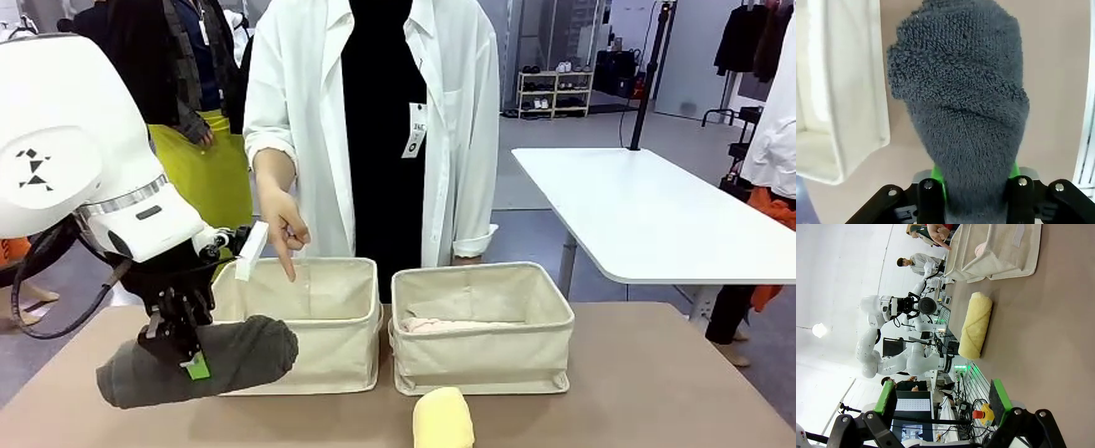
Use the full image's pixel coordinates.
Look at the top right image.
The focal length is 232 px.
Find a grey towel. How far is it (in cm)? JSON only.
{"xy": [960, 95], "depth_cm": 9.5}
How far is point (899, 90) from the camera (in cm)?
10.0
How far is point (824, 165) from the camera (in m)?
0.283
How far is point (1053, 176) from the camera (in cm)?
35.9
